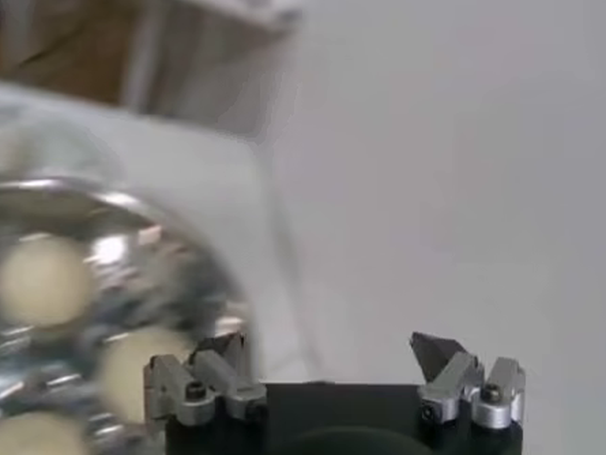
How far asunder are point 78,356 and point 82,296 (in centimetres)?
5.1

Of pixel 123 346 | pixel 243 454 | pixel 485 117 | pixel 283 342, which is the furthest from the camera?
pixel 283 342

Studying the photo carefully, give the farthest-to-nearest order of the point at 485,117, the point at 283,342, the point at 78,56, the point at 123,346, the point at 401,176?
the point at 78,56, the point at 283,342, the point at 401,176, the point at 485,117, the point at 123,346

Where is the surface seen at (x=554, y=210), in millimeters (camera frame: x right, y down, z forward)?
(190, -13, 333)

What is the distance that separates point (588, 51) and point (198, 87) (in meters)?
1.234

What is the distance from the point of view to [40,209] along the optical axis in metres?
0.387

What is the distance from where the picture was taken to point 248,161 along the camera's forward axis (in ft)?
2.819

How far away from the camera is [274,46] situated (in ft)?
2.934

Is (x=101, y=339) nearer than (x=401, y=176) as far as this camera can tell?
Yes

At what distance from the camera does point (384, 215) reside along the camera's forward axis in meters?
0.525

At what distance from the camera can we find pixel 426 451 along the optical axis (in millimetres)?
129

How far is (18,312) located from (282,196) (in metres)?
0.481

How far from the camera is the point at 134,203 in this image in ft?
1.315

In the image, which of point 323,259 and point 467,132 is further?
point 323,259

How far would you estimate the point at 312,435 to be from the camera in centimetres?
13.5

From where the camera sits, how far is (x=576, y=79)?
32.9 cm

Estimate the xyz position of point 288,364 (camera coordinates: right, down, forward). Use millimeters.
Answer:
(-21, 189, 614)

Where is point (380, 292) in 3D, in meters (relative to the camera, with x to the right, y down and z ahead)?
(0.089, 0.075, 0.512)

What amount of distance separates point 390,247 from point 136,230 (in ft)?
0.888

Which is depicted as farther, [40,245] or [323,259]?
[323,259]

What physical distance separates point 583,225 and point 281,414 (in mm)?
272

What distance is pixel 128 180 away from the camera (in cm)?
69.9

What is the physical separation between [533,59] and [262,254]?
477mm
